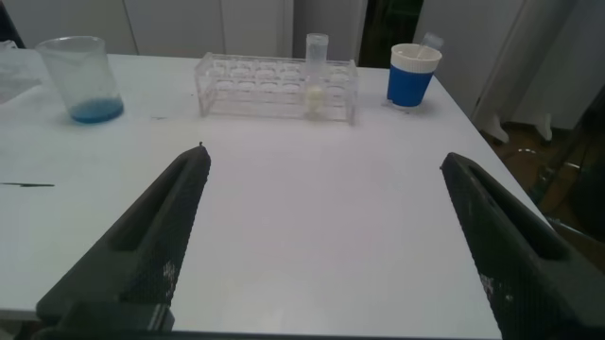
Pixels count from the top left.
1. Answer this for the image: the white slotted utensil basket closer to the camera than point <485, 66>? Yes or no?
I can't find the white slotted utensil basket in this picture.
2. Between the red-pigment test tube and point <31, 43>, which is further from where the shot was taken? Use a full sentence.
I don't see any red-pigment test tube in this image.
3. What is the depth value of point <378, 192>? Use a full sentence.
Point <378, 192> sits 14.1 in from the camera.
